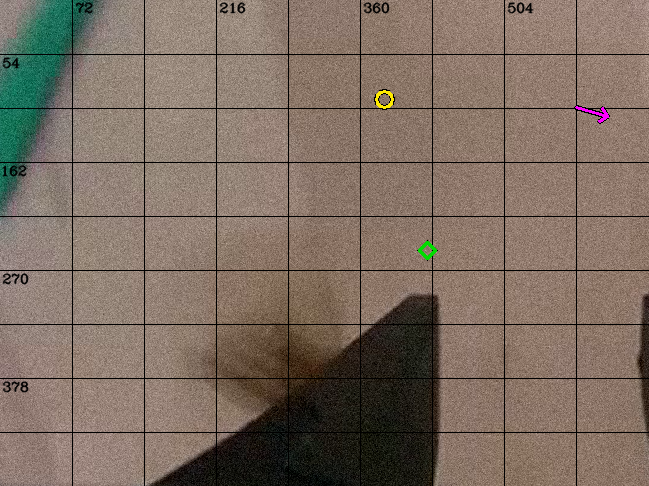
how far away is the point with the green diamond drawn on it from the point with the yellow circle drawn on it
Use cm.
4.4 centimeters or so.
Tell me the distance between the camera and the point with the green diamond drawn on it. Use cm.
I'd estimate 21.8 centimeters.
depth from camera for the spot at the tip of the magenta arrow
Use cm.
19.8 centimeters, roughly.
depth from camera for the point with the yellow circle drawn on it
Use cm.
Somewhere near 20.8 centimeters.
